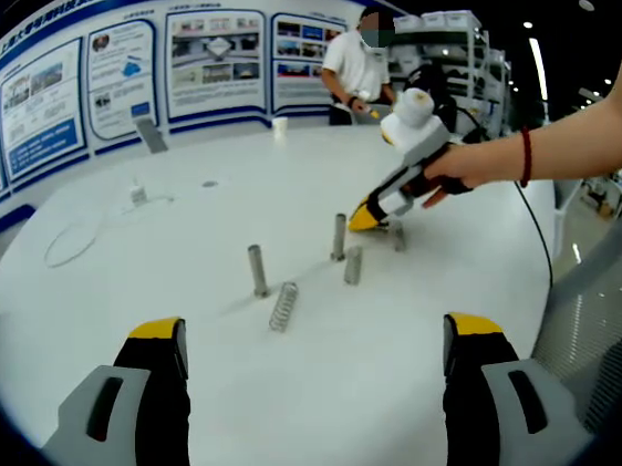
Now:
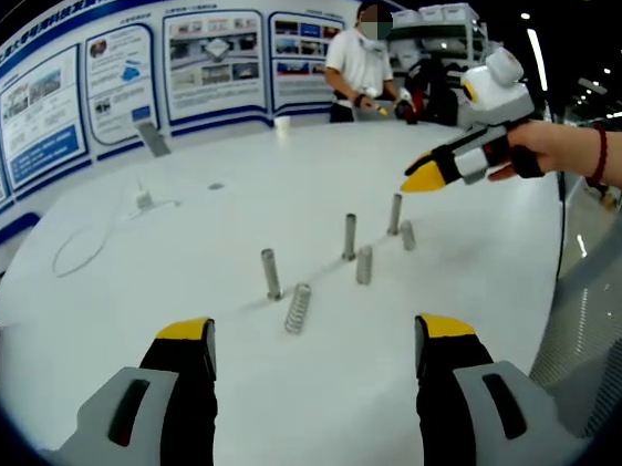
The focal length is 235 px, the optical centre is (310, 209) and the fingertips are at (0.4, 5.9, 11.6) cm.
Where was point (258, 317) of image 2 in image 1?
[243, 314]
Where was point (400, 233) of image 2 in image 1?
[390, 234]
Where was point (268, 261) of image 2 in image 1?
[255, 258]
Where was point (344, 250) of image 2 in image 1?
[333, 250]
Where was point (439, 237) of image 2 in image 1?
[430, 240]
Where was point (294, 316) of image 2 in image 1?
[279, 314]
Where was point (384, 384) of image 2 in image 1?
[373, 385]
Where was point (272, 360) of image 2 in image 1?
[256, 358]
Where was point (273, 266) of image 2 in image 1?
[260, 262]
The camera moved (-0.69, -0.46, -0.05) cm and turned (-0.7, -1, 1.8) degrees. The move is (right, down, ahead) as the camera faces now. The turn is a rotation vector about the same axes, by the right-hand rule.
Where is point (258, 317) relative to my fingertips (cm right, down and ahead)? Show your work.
Match in image 1: (243, 314)
Lens distortion: too large to triangulate
Estimated depth ≈ 20.4 cm
Right of the camera ≈ -5.0 cm
Down from the camera ≈ 10.3 cm
Offset = (right, down, depth) − fingertips = (-5.0, 10.3, 20.4) − (0.4, 5.9, 11.6) = (-5.4, 4.4, 8.8) cm
Between the fingers? no
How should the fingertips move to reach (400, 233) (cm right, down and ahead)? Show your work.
Match in image 1: (390, 234)
Lens distortion: small
With the camera's turn undone = (390, 234) rotated by (0.7, 1, -1.8) degrees = (395, 229)
Parallax in x = 395 − 400 = -5 px, too small to triangulate
Estimated depth ≈ 31.8 cm
Right of the camera ≈ 12.8 cm
Down from the camera ≈ 3.4 cm
Offset = (right, down, depth) − fingertips = (12.8, 3.4, 31.8) − (0.4, 5.9, 11.6) = (12.4, -2.5, 20.2) cm
Between the fingers? no
